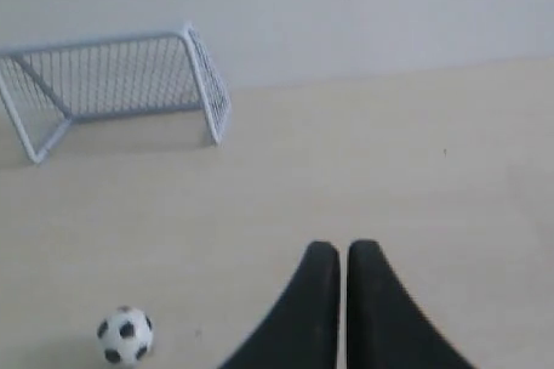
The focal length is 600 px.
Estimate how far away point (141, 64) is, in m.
0.69
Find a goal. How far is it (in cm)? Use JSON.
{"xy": [55, 86], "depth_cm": 69.7}
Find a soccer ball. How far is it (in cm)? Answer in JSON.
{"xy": [125, 333], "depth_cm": 38.4}
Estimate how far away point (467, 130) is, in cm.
60.0
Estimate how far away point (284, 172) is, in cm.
57.5
